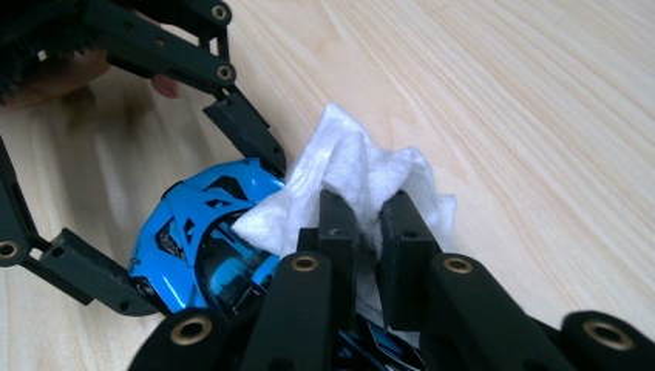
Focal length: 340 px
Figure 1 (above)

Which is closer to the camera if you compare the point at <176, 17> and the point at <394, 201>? Closer: the point at <394, 201>
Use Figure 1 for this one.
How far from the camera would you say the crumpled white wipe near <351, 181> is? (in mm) 80 millimeters.
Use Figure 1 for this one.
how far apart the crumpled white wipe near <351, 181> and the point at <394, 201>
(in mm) Roughly 12 millimeters in a straight line.
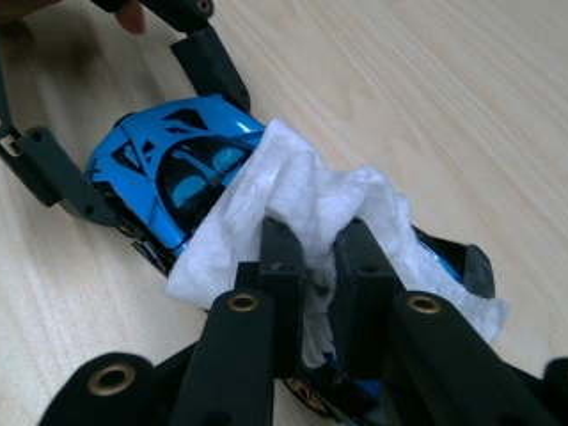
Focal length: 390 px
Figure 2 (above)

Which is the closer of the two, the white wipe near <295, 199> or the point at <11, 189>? The white wipe near <295, 199> is closer.
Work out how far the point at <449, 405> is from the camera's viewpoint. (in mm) Around 48 millimeters.
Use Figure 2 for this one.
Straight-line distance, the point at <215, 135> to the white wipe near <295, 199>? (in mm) roughly 76 millimeters
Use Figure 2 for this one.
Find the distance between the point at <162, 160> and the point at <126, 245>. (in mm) About 35 millimeters.
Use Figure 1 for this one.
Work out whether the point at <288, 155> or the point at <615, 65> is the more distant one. The point at <615, 65> is the more distant one.
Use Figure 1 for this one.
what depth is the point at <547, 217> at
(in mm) About 150 millimeters from the camera.
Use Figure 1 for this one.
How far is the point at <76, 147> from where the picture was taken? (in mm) Roughly 170 millimeters from the viewpoint.
